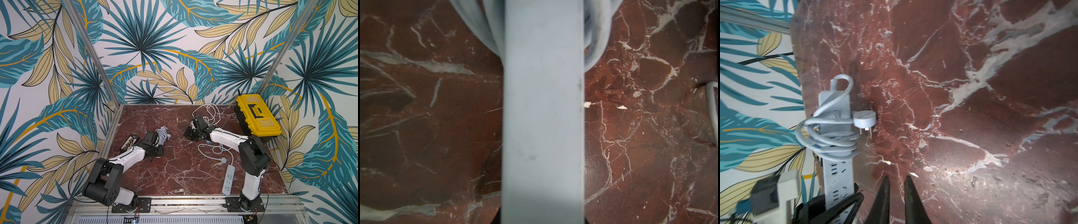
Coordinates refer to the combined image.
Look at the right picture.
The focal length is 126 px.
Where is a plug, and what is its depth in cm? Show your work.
Location: (865, 119)
Edge pixels: (853, 118), (874, 125)
Size in the image = √((874 - 853)² + (125 - 118)²) = 22 px
Actual size ≈ 3.5 cm
Depth = focal length · actual size / size in the image = 126 · 3.5 / 22 = 20.0 cm
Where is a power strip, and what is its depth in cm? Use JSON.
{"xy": [838, 173], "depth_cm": 20.2}
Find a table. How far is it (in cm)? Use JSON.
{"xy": [972, 116], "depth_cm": 12.5}
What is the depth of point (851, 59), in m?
0.239
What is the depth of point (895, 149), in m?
0.200
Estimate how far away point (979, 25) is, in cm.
11.1
